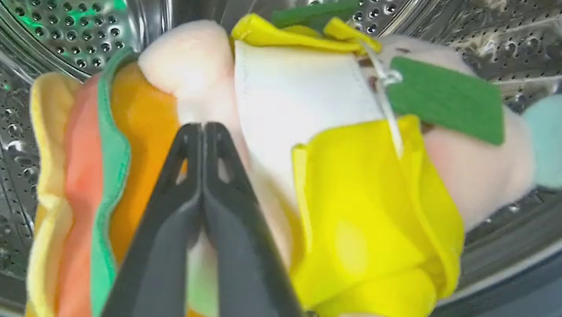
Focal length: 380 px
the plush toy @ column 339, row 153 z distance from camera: 98 millimeters
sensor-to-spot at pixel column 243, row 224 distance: 73 millimeters
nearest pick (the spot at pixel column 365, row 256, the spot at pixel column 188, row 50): The spot at pixel column 365, row 256
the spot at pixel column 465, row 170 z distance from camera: 105 millimeters
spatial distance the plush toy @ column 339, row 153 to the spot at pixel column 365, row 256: 25 millimeters
